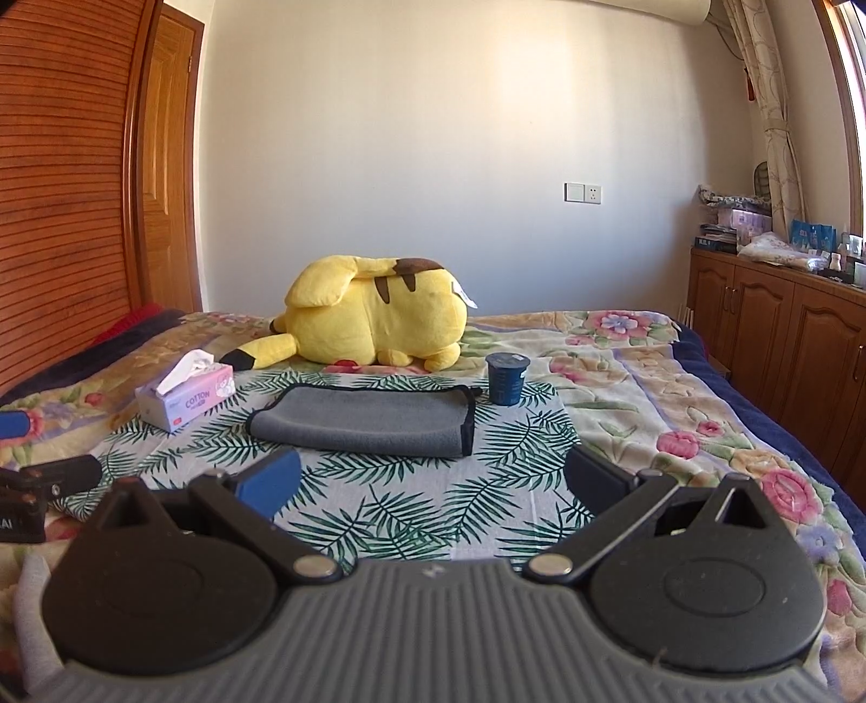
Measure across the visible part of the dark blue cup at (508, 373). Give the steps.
Physical size ≈ 8.2 cm
Endpoints: (508, 352), (508, 405)
Size in the image = 405 - 352 = 53 px
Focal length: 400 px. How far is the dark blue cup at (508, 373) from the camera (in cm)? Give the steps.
Distance = focal length * physical size / size in the image = 400 * 8.2 / 53 = 61.9 cm
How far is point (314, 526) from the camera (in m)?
0.35
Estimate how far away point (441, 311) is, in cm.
78.4
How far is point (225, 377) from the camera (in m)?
0.59
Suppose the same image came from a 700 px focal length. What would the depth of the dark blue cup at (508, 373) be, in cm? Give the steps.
Distance = focal length * physical size / size in the image = 700 * 8.2 / 53 = 108.3 cm
